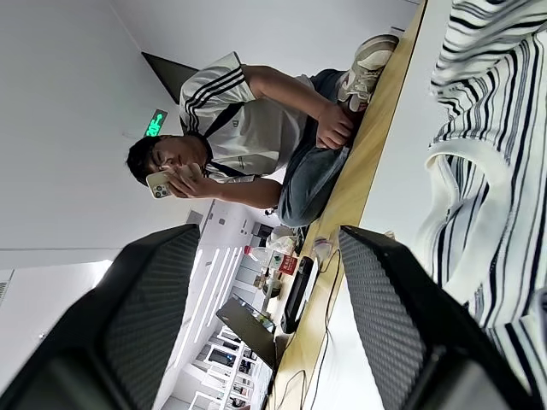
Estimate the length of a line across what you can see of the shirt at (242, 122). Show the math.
Actual span ≈ 46.0 cm
Edge pixels: (191, 78), (287, 161)
Span in the image = √((287 − 191)² + (161 − 78)²) = 127 px
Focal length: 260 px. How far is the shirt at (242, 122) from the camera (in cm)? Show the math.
Distance = focal length × actual span ÷ span in the image = 260 × 46.0 ÷ 127 = 94.2 cm
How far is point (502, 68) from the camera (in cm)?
19.2
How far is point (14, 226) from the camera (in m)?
1.726
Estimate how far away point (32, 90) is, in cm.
157.3
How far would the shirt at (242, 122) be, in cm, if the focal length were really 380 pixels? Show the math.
Distance = focal length × actual span ÷ span in the image = 380 × 46.0 ÷ 127 = 137.6 cm
